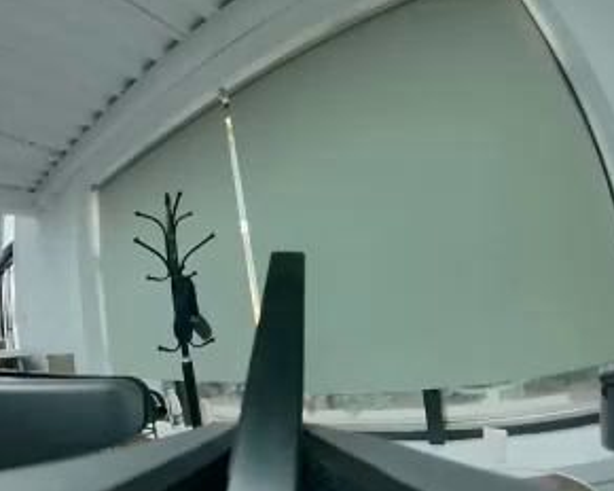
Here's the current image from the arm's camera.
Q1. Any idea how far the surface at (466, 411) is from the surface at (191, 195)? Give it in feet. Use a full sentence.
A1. Between the surface at (466, 411) and the surface at (191, 195), the distance is 7 ft.

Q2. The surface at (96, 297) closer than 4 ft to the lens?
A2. no

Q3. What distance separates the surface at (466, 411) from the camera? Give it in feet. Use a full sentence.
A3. The surface at (466, 411) appears at a camera distance of 5 ft.

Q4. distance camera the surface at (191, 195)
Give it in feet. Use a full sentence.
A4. The depth at the surface at (191, 195) is 7 ft.

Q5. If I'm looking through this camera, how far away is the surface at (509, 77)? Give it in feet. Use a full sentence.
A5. The surface at (509, 77) appears at a camera distance of 4 ft.

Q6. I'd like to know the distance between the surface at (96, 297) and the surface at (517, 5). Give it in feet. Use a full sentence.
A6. Taking depth into account, the surface at (96, 297) and the surface at (517, 5) are 12 ft apart.

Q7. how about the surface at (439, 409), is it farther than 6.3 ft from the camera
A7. no

